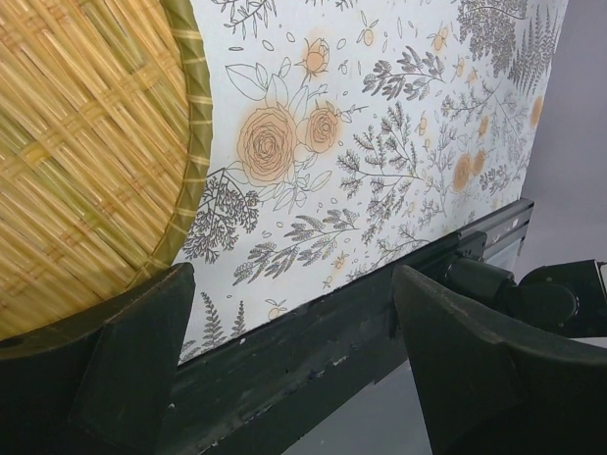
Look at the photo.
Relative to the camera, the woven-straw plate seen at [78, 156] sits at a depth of 0.125 m.
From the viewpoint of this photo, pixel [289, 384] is 0.273 m away.
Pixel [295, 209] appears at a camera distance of 0.227 m.
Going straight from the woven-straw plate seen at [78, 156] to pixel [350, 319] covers 0.236 m.
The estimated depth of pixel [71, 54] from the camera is 0.116 m.
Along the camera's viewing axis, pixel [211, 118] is 0.144 m out.
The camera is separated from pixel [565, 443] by 0.061 m.
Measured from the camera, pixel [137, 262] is 0.143 m away.
